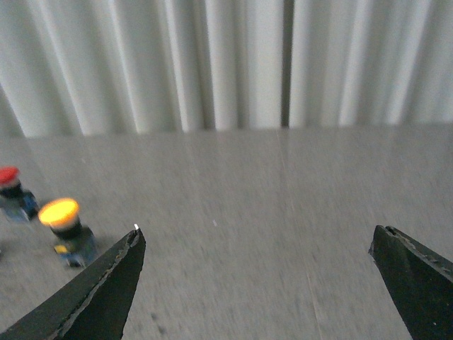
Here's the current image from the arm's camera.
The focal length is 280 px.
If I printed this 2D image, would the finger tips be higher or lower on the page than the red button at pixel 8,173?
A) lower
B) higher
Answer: A
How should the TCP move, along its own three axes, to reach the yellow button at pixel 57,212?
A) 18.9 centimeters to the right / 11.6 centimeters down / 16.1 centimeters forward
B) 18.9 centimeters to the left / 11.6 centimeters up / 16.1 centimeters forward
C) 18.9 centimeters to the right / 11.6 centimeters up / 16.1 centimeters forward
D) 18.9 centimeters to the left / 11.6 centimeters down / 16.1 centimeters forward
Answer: D
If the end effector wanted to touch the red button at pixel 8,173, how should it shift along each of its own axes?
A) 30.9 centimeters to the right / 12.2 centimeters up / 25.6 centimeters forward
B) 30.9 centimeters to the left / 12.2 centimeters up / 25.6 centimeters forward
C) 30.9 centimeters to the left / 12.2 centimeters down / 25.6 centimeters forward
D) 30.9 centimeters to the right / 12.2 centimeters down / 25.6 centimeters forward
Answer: C
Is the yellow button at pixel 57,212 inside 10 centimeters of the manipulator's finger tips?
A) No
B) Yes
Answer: A
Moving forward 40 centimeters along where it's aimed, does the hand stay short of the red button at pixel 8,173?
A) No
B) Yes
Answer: A
